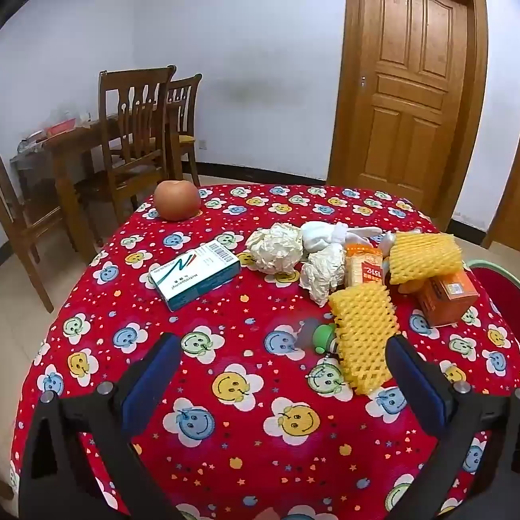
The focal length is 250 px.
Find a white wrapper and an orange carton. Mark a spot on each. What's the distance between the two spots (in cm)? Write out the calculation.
White wrapper: pixel (275, 248), depth ≈ 24.3 cm
Orange carton: pixel (446, 297), depth ≈ 19.2 cm
Offset in the image plane ≈ 16.6 cm
Depth offset = 24.3 − 19.2 = 5.1 cm
Total distance = √(offset in the image plane² + depth offset²) = √(16.6² + 5.1²) = 17.4 cm
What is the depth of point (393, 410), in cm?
15.0
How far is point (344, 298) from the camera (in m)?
0.187
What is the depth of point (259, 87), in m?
1.446
